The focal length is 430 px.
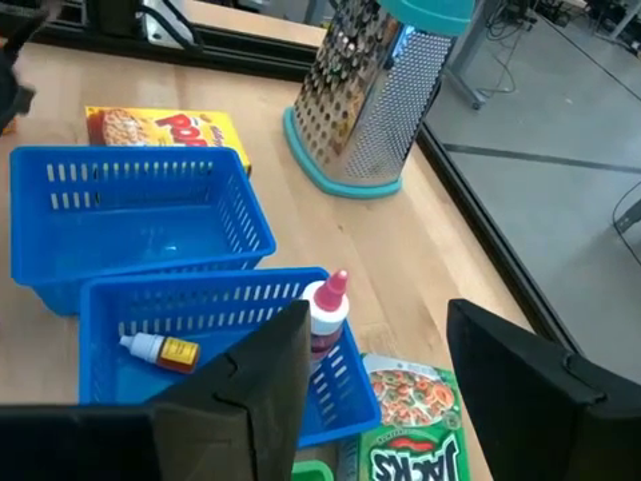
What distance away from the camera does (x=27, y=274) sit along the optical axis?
0.237 meters

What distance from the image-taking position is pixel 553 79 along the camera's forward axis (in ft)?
12.195

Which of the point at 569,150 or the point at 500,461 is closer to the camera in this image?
the point at 500,461

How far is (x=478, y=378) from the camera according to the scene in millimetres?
86

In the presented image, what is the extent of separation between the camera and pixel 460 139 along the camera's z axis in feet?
8.054

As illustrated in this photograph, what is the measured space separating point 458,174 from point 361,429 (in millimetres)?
376

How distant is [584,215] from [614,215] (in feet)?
0.927

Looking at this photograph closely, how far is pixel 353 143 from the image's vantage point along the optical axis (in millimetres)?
421

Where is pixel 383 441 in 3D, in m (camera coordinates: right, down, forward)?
(0.037, 0.118, 0.250)

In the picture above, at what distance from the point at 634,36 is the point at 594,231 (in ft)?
13.930

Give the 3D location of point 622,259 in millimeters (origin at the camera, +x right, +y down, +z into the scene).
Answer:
(1576, 101, 2164)

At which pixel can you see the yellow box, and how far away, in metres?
(167, 132), 0.364 metres

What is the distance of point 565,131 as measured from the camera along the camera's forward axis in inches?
118.89

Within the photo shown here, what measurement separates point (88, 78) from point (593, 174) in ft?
9.955

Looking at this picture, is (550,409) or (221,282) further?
(221,282)

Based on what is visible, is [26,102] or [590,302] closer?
[26,102]

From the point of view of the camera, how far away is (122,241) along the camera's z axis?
0.332m

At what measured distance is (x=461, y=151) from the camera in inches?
93.25

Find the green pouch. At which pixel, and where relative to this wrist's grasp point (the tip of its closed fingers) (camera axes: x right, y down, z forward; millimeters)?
(407, 430), offset (38, 96, 149)
